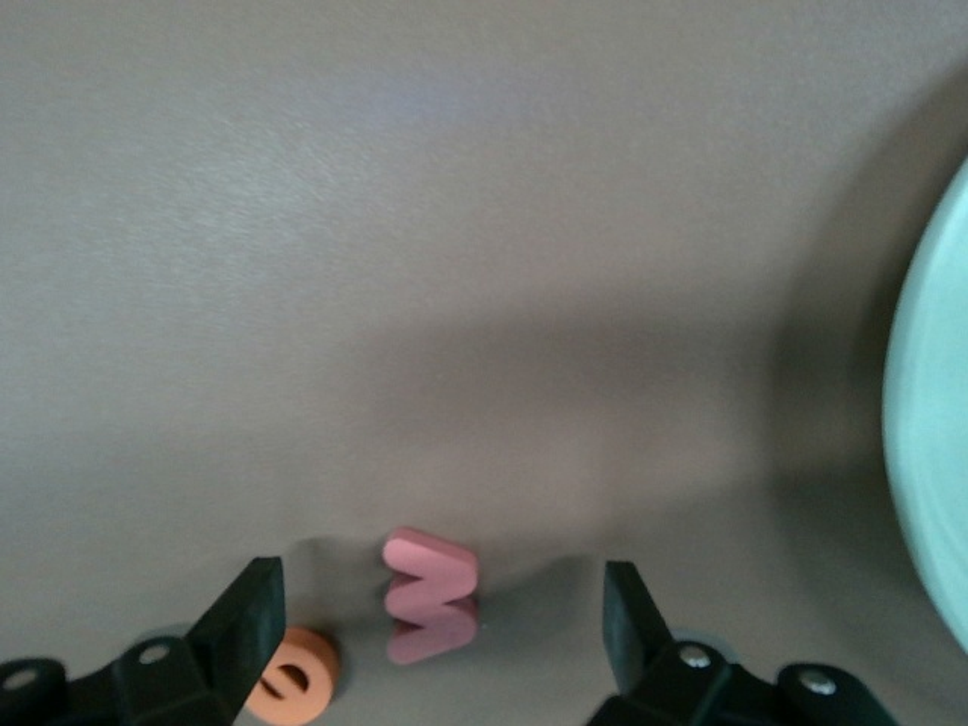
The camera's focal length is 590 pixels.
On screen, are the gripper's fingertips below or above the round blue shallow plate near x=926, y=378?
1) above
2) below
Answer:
2)
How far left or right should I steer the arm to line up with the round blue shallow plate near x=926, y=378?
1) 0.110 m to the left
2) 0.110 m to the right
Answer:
2)
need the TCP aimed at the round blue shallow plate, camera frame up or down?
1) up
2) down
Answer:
1)
